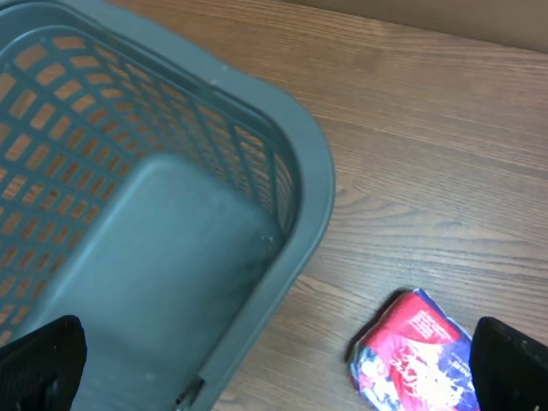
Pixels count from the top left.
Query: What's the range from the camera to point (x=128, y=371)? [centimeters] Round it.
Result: 45 centimeters
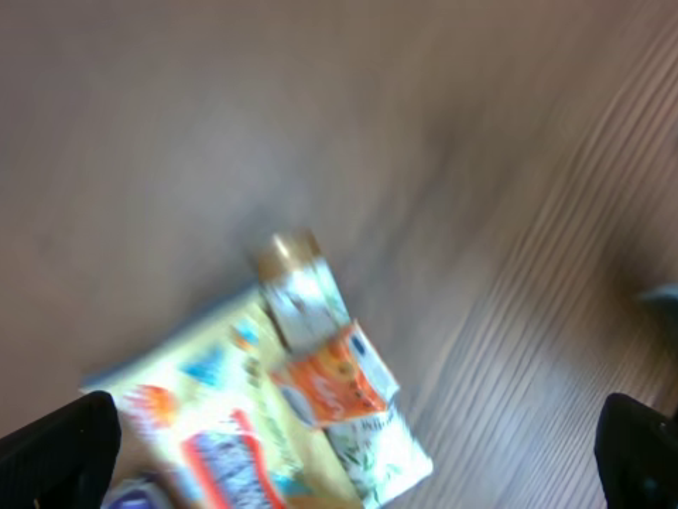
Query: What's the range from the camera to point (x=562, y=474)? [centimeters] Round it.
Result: 37 centimeters
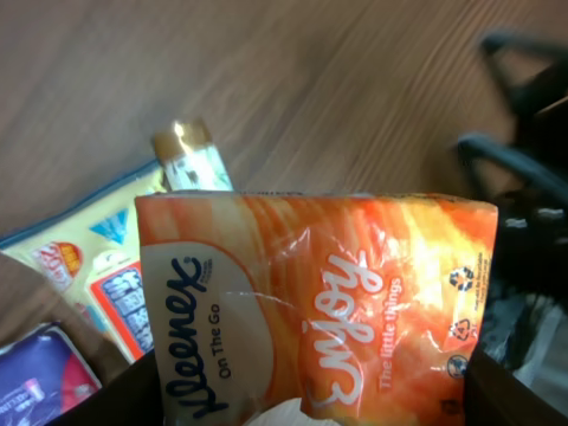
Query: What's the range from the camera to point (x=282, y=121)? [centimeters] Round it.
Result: 39 centimeters
